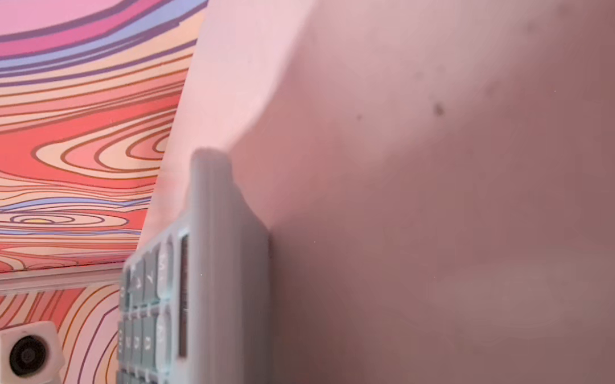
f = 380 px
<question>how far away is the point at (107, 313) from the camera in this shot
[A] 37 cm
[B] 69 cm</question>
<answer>B</answer>
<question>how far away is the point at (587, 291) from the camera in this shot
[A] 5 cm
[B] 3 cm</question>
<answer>A</answer>
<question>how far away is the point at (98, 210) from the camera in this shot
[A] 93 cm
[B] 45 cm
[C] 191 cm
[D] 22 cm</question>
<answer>B</answer>
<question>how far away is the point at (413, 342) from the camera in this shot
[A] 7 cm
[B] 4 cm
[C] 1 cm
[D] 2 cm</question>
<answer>A</answer>
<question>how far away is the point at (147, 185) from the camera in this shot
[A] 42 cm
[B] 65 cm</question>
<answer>A</answer>
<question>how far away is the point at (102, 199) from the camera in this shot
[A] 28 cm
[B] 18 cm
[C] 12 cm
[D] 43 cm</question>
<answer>D</answer>
